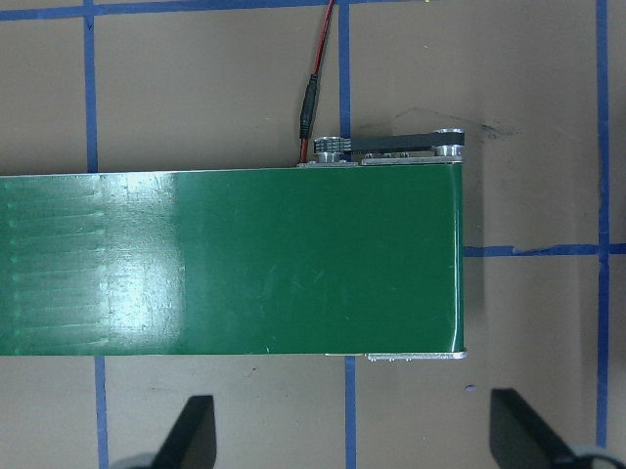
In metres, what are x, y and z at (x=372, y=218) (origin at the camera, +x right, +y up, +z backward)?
(0.042, 0.011, -0.358)

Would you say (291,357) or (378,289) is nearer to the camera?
(378,289)

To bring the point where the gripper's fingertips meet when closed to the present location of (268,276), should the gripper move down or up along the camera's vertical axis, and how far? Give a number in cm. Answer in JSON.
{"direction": "up", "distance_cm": 2.4}

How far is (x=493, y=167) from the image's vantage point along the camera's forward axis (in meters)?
0.418

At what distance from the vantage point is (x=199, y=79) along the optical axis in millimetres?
422

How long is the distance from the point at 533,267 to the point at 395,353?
0.538ft

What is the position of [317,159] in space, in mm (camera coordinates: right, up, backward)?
(-1, 67, -419)

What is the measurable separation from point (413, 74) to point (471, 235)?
0.521 feet

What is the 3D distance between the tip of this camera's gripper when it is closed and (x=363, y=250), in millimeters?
206

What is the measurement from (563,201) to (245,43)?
1.079 ft

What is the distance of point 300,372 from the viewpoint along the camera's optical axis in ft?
1.411

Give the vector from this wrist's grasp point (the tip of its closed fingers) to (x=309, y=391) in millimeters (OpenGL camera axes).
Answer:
(-20, -92, -271)

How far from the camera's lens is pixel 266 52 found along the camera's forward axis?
0.419 metres

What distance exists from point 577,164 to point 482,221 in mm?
101

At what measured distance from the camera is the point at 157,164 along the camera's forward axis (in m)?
0.426

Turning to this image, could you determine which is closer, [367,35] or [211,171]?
[211,171]

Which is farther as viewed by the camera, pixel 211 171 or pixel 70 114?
pixel 70 114

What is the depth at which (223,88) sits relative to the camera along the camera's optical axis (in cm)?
42.2

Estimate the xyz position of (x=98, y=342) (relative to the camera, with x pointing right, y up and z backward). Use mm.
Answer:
(-179, -90, -366)

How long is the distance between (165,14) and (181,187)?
0.593 feet

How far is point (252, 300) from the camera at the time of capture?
0.364 metres

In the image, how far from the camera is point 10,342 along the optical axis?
36.7cm

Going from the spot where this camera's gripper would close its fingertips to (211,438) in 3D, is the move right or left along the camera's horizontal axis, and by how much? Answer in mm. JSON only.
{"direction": "left", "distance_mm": 45}

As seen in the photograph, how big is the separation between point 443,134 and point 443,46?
11.4cm

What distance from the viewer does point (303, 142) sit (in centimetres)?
41.7
